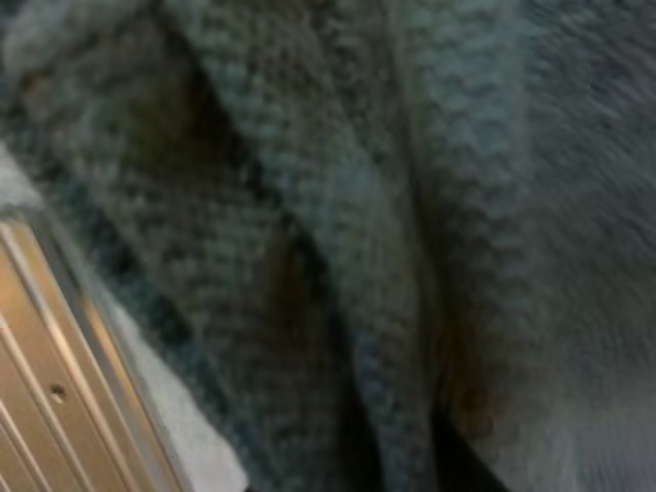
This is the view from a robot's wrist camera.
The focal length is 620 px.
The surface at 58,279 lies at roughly 19 cm from the camera.
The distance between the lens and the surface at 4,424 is 23 cm.
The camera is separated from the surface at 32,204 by 18 cm.
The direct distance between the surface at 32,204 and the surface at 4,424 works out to 10 cm.
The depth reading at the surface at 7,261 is 19 cm.
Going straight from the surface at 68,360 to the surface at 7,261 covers 4 cm.
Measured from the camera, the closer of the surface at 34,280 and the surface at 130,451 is the surface at 34,280.
